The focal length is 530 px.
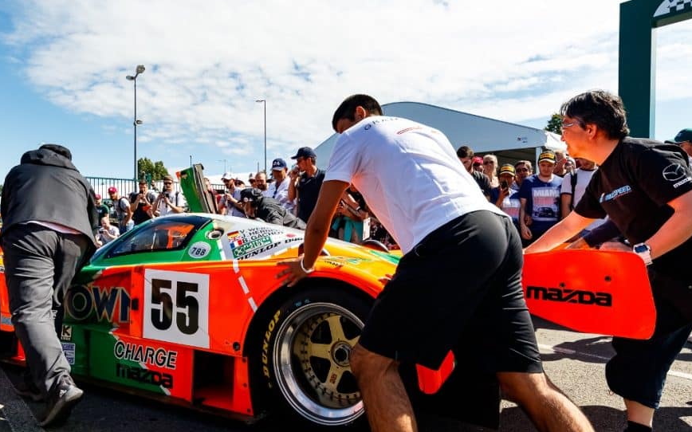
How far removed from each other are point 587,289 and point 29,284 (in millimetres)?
2848

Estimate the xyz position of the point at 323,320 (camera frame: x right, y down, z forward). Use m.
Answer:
(-0.11, 0.52, 2.60)

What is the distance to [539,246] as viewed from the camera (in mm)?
2646

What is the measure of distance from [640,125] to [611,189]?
292 inches

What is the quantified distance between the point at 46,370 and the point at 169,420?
2.26ft

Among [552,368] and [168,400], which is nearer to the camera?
[168,400]

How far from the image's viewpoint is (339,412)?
97.5 inches

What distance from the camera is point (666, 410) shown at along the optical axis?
9.88 feet

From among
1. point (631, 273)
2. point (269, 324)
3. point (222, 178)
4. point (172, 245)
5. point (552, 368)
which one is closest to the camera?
point (631, 273)

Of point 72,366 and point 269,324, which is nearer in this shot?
point 269,324

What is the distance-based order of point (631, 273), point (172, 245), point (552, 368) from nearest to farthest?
point (631, 273) < point (172, 245) < point (552, 368)

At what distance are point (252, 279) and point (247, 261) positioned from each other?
130mm

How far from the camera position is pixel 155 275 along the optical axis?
2965mm

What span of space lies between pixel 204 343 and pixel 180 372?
27 centimetres

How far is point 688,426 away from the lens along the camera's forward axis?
2807 millimetres

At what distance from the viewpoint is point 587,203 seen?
261 centimetres

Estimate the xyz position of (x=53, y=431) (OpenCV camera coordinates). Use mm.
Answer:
(-1492, 1097, 2628)

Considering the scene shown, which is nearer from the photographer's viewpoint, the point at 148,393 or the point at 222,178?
the point at 148,393

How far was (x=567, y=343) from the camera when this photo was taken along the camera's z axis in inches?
175

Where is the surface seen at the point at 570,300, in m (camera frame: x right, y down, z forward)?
(0.93, 0.35, 2.20)

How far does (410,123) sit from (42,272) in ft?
7.59

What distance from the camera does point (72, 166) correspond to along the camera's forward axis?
11.0ft

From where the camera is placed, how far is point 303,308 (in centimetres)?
249
